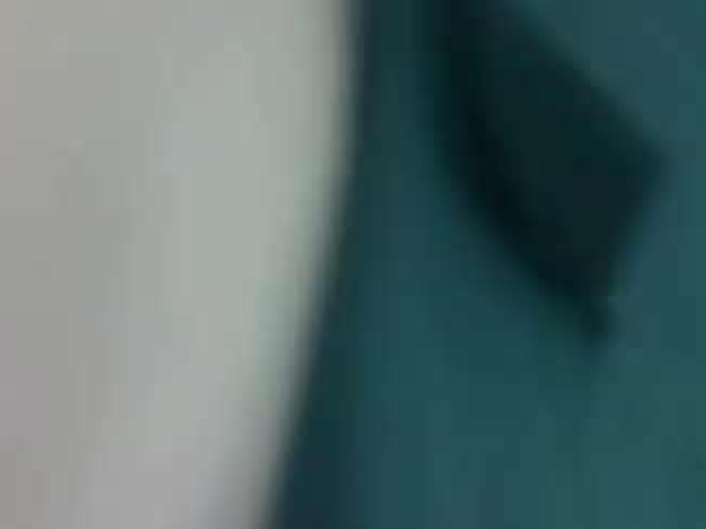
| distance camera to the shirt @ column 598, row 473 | 38.8 centimetres. |
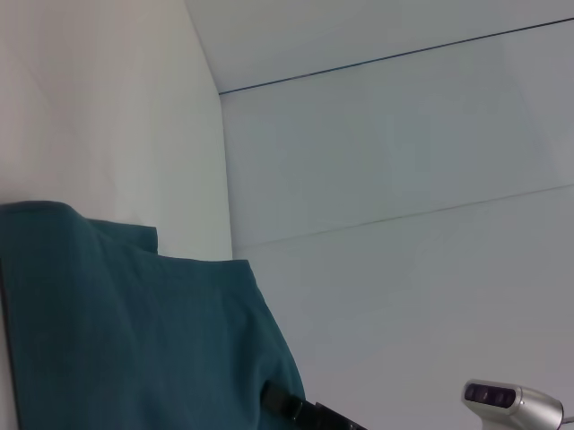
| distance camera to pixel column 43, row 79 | 39.0 centimetres. |
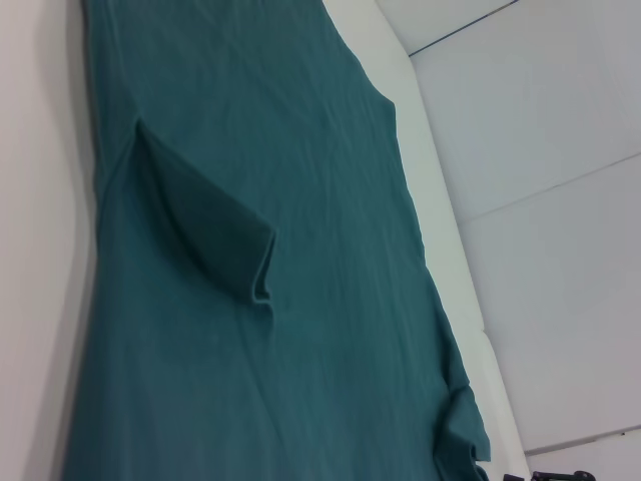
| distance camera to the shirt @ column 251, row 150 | 42.6 centimetres. |
